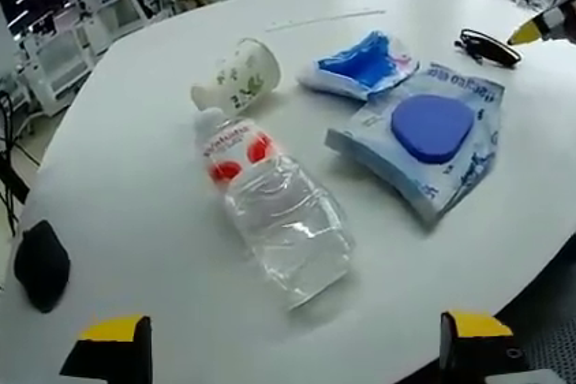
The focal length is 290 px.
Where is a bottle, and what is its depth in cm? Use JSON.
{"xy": [284, 215], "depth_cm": 15.7}
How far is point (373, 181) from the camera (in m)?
0.220
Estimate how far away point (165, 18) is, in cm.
215.6
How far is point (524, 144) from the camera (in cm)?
22.8
